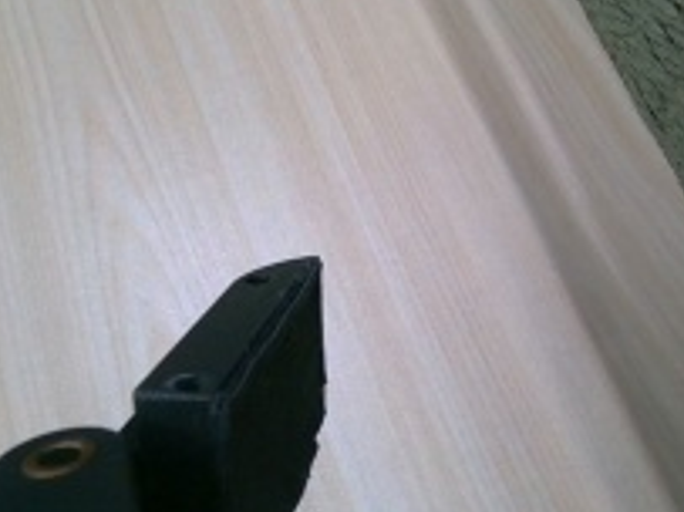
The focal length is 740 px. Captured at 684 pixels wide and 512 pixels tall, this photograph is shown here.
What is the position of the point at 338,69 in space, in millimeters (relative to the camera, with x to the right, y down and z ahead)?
(0, -61, 244)

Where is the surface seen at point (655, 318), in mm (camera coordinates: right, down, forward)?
(86, 17, 191)

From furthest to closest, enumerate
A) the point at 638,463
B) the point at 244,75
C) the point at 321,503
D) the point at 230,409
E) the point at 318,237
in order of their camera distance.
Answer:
the point at 244,75 > the point at 318,237 > the point at 321,503 > the point at 638,463 > the point at 230,409

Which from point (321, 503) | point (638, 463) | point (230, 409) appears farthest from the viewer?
point (321, 503)

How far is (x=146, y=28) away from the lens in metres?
0.271

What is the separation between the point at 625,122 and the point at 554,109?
0.022 metres

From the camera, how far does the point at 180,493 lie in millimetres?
73

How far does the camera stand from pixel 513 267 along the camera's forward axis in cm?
20.7

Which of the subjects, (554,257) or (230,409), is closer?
(230,409)

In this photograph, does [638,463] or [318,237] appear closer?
[638,463]

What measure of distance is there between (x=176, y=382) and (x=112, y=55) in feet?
0.731

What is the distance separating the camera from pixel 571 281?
20.1 centimetres

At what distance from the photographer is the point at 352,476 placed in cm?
20.4

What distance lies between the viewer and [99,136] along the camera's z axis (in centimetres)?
26.2

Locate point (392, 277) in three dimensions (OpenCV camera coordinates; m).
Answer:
(0.016, 0.006, 0.217)

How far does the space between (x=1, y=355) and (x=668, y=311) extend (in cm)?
20.1

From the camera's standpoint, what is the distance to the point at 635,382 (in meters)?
0.188

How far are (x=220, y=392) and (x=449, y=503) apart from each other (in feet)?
0.454

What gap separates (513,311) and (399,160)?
2.37 inches

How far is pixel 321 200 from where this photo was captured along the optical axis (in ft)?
0.760

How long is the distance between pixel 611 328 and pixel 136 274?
14.6 cm

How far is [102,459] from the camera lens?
0.232 feet

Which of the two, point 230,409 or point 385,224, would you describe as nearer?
point 230,409
